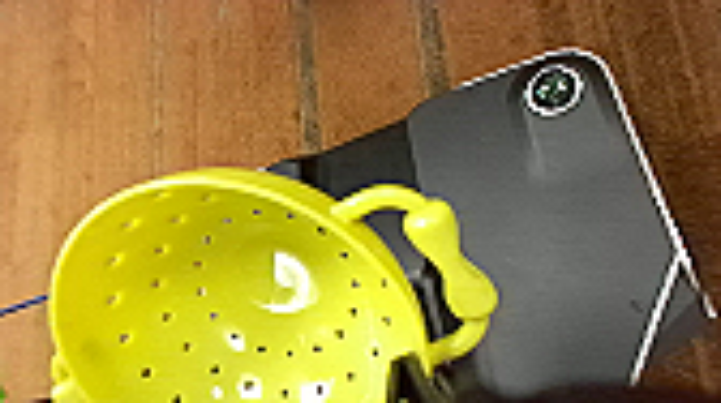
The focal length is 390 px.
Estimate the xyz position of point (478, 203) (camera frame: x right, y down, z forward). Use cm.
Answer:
(14.0, 0.3, 45.5)

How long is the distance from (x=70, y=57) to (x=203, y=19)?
75.8cm

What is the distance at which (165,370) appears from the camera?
0.500ft

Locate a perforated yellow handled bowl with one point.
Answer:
(229,310)

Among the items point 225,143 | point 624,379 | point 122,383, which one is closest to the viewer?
point 122,383

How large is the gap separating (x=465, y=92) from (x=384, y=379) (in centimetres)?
39.8

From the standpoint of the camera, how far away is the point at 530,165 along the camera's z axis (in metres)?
0.44

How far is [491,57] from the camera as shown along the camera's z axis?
29.06 inches

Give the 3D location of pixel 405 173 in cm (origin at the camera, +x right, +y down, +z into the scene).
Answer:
(6.4, -3.9, 53.7)

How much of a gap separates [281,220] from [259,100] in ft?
3.13

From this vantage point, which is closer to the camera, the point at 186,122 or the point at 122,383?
the point at 122,383

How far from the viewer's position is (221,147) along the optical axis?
3.453 ft

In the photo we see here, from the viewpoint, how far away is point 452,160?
1.542 ft

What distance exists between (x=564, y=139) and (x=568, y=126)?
1.5 centimetres

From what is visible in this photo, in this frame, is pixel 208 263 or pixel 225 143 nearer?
pixel 208 263

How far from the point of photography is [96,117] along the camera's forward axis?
1388 millimetres

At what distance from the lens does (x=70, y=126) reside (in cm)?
147.3

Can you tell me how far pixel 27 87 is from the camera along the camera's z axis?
163.5 cm
